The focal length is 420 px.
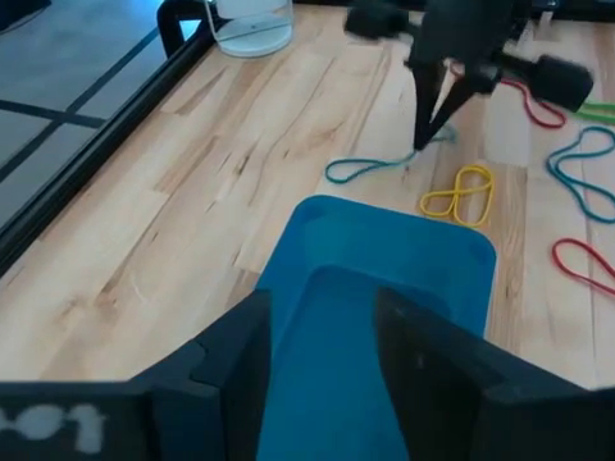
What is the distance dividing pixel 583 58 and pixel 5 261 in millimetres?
641

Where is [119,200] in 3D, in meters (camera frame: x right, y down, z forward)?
(-0.180, -0.029, 0.389)

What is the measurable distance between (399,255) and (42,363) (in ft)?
0.879

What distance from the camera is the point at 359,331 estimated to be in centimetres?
29.0

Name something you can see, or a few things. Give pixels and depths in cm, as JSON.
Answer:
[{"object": "bin", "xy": [390, 277], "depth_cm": 31.4}]

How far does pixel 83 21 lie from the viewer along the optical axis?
2783mm

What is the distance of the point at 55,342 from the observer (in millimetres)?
297

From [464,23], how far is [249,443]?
11.17 inches

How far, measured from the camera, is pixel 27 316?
31.2cm

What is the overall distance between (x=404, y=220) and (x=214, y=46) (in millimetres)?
429

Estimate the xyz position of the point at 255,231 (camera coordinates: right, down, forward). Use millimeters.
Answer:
(-45, 1, 355)

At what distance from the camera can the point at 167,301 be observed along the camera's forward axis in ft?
1.035

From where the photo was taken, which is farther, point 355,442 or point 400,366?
point 355,442

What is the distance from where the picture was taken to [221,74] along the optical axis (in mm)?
522

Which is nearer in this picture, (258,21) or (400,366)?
(400,366)

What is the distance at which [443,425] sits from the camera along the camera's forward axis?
0.071 m

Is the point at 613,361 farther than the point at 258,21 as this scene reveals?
No

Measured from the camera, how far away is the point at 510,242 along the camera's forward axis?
333 millimetres
